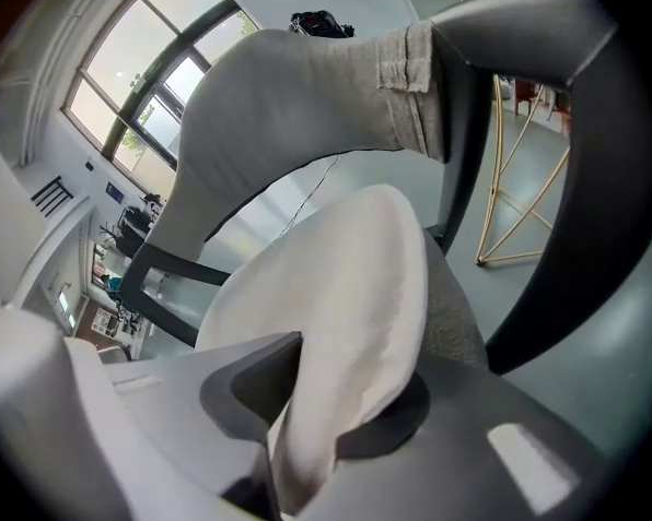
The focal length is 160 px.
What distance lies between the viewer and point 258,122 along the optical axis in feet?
0.677

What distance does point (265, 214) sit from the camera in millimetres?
1409

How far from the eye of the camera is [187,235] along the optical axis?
0.274m

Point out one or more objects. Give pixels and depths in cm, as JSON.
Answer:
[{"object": "grey backrest", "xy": [290, 119], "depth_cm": 19.2}]

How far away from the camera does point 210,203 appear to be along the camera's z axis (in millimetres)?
279

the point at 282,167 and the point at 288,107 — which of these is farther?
the point at 282,167

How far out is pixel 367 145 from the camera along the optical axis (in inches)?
7.04

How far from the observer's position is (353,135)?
0.566ft

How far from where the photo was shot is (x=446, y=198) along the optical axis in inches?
5.80

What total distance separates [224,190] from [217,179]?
1.02 inches

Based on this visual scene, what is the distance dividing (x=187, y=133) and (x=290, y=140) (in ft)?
0.708

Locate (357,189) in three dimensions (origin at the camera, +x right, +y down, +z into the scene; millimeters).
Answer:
(193, -435, 952)

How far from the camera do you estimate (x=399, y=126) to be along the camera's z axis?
119 millimetres

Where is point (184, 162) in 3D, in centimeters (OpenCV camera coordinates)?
(-27.7, -19.0, 22.9)

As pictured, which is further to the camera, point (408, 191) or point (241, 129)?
point (408, 191)

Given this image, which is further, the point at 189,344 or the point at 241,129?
the point at 189,344

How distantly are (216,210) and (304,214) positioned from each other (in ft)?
2.741

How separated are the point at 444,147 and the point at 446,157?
1.1 centimetres
